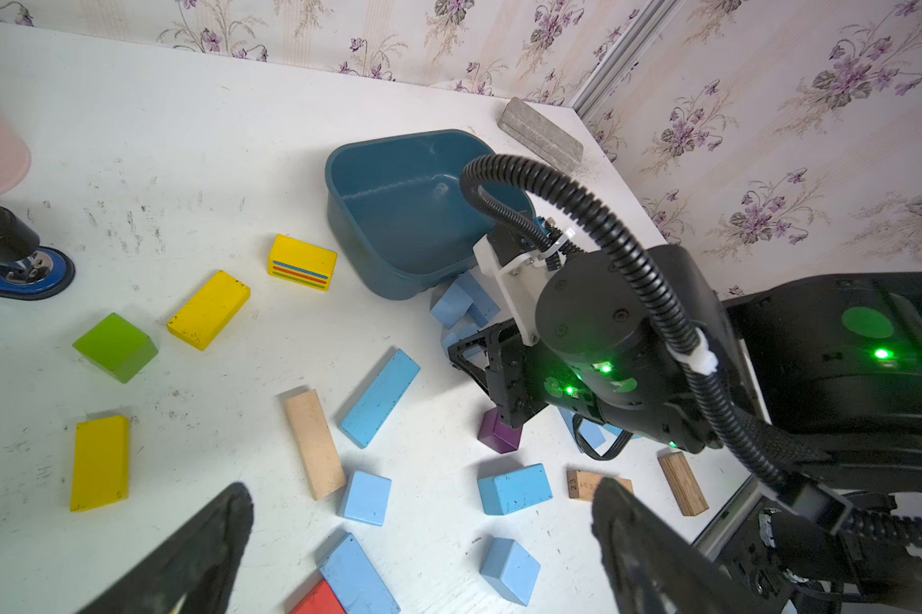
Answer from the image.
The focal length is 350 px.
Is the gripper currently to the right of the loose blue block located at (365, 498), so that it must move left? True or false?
True
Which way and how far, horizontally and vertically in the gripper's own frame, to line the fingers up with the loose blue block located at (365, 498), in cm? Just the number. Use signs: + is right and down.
-4.3, 14.9
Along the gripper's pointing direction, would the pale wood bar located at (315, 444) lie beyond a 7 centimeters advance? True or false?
True
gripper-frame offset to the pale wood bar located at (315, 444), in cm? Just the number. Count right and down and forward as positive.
-8.6, 12.7, 13.2
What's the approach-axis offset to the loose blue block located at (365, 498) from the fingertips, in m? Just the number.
0.104
